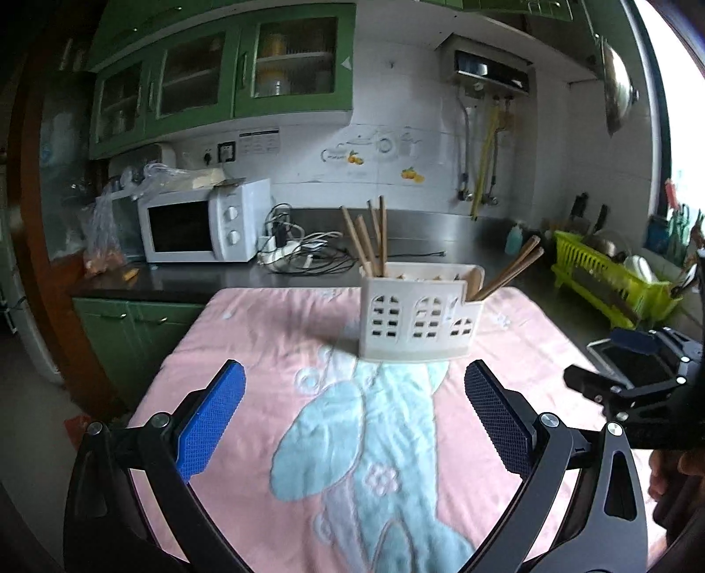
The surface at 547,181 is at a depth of 35.9in.
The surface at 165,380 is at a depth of 12.9in.
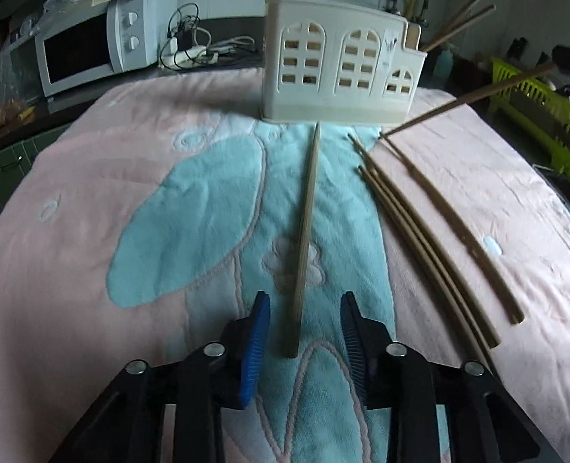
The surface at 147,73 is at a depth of 21.4in.
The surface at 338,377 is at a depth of 4.5in.
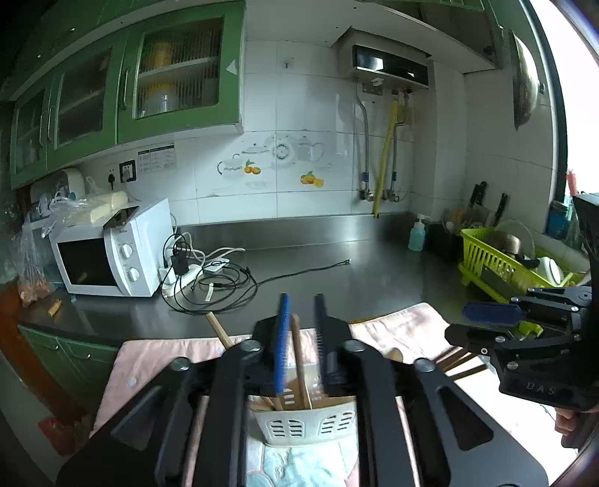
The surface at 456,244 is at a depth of 31.5in.
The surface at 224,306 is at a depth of 23.3in.
